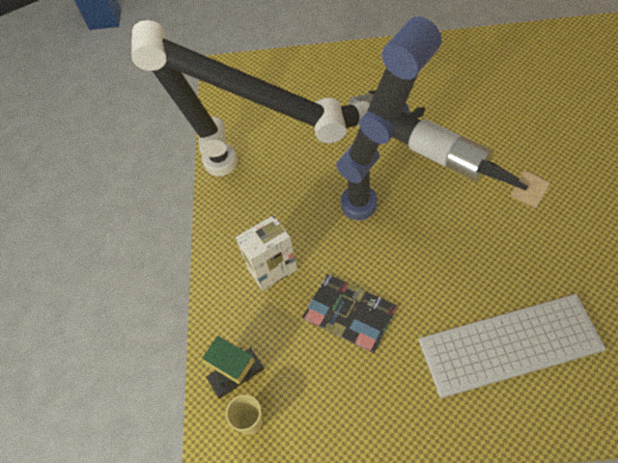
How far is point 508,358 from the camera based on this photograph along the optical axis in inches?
49.75

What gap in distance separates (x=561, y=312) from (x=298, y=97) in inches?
28.47

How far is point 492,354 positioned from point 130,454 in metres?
1.228

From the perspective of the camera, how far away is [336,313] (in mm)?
1349

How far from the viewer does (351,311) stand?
135.0 cm

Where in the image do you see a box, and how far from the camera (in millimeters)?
(267, 253), 1282 millimeters

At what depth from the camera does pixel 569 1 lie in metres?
2.740

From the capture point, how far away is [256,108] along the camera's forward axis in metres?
1.677

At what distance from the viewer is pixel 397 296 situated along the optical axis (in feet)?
4.486

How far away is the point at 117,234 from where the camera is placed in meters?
2.326

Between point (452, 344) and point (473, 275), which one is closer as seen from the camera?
point (452, 344)

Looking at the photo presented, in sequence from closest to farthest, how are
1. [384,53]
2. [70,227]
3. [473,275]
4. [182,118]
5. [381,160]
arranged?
[384,53], [473,275], [381,160], [70,227], [182,118]

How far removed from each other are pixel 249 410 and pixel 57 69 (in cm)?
215.9

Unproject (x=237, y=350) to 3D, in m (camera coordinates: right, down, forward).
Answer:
(-0.146, 0.241, 1.234)

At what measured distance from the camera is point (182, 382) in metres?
2.018

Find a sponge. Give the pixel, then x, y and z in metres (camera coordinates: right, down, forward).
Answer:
(228, 359), at (-0.162, 0.257, 1.227)

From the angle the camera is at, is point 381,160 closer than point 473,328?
No

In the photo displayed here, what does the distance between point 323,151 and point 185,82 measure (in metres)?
0.416

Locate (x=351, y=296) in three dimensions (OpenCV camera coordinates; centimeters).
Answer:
(9.4, 14.6, 136.7)
